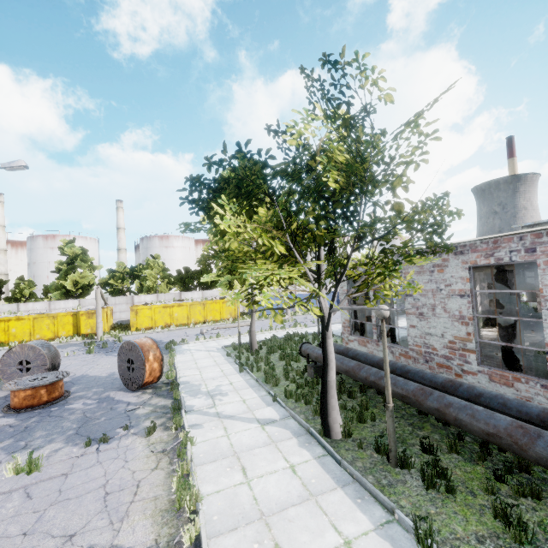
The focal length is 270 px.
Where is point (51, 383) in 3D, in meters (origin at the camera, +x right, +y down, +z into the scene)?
(-8.72, 4.28, 10.75)

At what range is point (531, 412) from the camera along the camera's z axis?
548 cm

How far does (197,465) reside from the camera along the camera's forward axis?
638 cm

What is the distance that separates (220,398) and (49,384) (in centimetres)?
683

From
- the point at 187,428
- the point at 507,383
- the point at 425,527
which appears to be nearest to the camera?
the point at 425,527

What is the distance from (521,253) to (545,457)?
511cm

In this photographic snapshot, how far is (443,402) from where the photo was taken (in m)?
6.12

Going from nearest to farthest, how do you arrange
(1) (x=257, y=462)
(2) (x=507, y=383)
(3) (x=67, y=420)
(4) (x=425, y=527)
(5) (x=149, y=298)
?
(4) (x=425, y=527) < (1) (x=257, y=462) < (2) (x=507, y=383) < (3) (x=67, y=420) < (5) (x=149, y=298)

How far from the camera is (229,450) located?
22.5ft

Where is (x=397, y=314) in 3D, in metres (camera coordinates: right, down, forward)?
(12.79, 4.20, 28.33)

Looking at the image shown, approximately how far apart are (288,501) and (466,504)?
10.3 feet

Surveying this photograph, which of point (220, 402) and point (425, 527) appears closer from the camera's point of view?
point (425, 527)

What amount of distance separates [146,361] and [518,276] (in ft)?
48.9

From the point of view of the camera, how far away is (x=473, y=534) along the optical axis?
168 inches

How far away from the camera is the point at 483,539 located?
419 centimetres

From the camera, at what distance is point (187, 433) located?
23.5 ft

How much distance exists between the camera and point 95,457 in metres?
6.94

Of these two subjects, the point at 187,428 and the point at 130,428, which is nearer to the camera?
the point at 187,428

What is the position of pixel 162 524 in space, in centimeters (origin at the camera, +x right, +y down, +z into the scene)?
(-195, 438, 479)

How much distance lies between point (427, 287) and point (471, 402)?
14.7 feet

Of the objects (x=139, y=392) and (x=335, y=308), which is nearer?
(x=335, y=308)

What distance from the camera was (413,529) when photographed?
13.9ft

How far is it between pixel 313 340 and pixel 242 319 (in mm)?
15508
